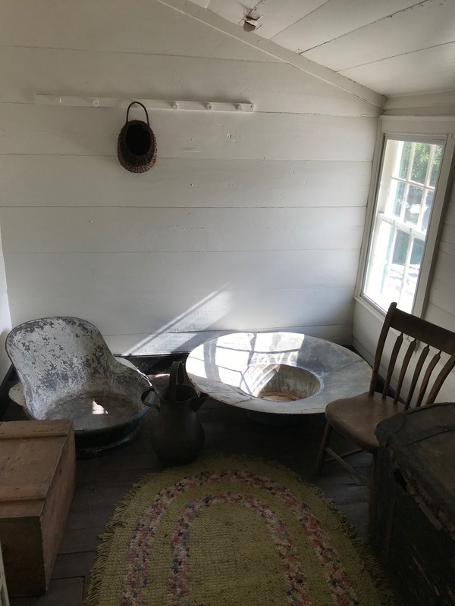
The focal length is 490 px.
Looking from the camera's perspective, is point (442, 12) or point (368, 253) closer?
point (442, 12)

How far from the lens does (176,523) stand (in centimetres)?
211

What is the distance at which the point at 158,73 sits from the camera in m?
2.75

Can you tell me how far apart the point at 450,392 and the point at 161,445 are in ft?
4.67

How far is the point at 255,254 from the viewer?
322cm

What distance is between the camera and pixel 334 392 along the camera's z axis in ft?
8.60

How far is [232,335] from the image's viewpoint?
10.2 feet

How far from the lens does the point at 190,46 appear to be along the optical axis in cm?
274

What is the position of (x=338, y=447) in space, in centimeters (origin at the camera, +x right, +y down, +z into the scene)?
(60, 78, 266)

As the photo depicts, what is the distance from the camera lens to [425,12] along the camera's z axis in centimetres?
165

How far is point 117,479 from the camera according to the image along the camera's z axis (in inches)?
94.0

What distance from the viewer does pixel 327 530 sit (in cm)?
209

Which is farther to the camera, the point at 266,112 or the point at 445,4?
the point at 266,112

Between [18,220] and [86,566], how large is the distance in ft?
6.39

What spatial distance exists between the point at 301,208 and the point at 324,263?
16.5 inches

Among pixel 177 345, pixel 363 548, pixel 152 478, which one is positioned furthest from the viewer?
pixel 177 345

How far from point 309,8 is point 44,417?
7.85 ft

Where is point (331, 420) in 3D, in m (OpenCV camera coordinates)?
(0.46, 0.51, 2.15)

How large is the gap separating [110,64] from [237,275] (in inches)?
56.8

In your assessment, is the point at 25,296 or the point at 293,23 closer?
the point at 293,23

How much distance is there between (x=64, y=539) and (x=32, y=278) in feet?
5.28

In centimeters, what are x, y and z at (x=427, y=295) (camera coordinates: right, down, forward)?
(103, -4, 254)

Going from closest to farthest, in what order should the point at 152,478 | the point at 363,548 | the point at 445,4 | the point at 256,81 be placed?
the point at 445,4
the point at 363,548
the point at 152,478
the point at 256,81
